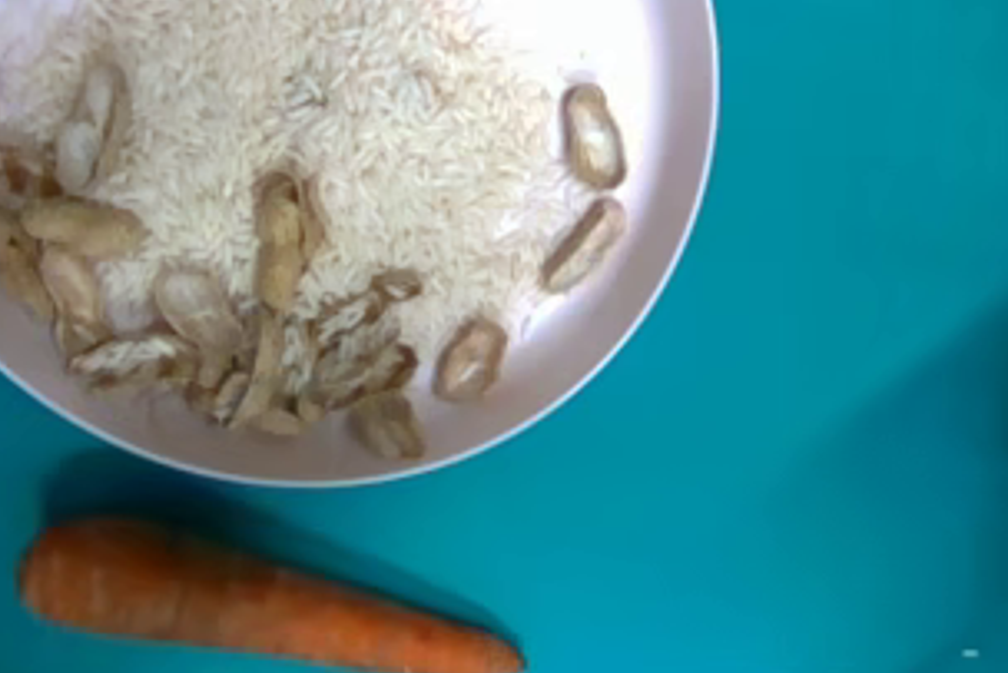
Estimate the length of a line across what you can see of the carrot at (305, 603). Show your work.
Physical size ≈ 11.0 cm
Edges: (25, 564), (471, 627)
Apparent size = √((471 − 25)² + (627 − 564)²) = 450 px
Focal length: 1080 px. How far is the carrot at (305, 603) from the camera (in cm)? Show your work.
Distance = focal length × physical size / apparent size = 1080 × 11.0 / 450 = 26.4 cm
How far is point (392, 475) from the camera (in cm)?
26.5
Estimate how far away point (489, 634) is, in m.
0.31
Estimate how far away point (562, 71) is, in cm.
26.6
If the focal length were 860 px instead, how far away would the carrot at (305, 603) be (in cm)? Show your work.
Distance = focal length × physical size / apparent size = 860 × 11.0 / 450 = 21.0 cm
